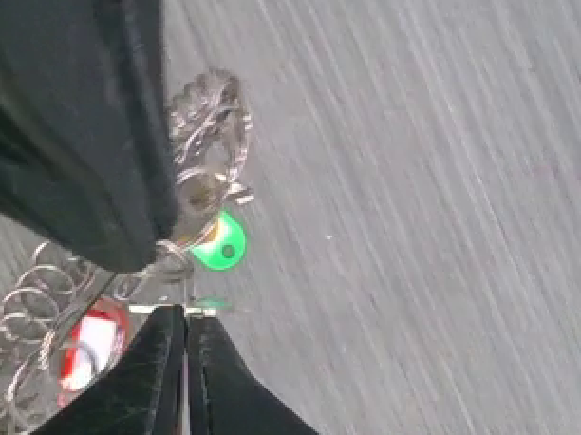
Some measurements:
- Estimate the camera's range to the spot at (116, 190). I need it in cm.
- approx. 11.0 centimeters
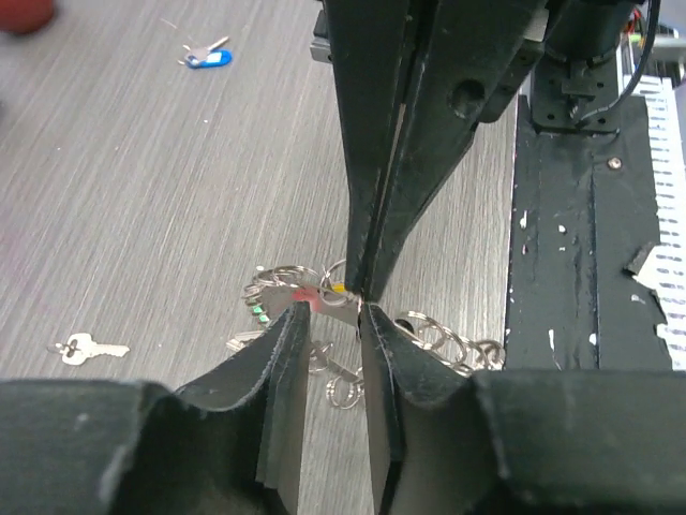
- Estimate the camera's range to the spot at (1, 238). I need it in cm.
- approx. 37.7 centimeters
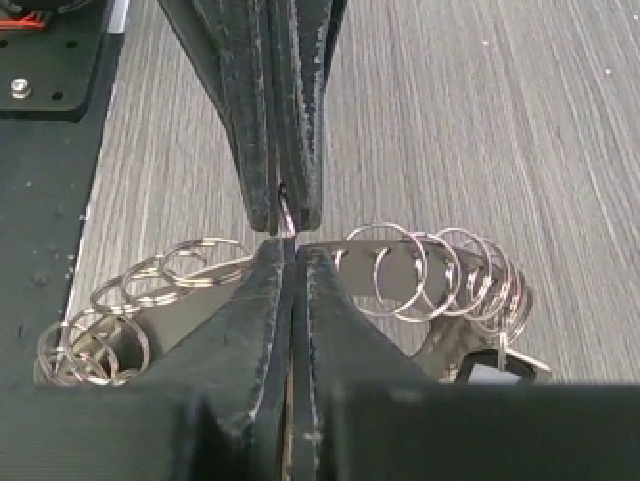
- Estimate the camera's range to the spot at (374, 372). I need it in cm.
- approx. 8.7 centimeters
